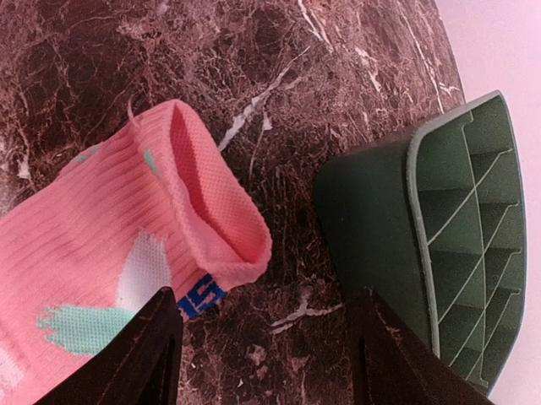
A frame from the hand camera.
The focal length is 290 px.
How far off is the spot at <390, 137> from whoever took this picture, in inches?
5.9
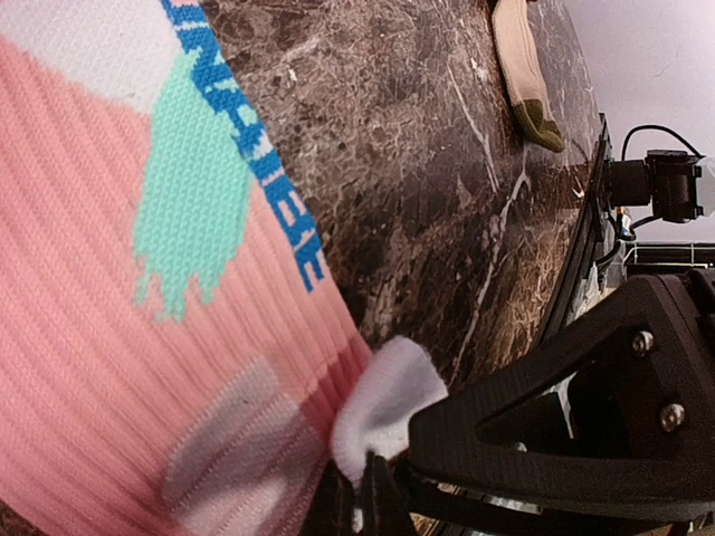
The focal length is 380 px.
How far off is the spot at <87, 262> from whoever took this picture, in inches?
2.1
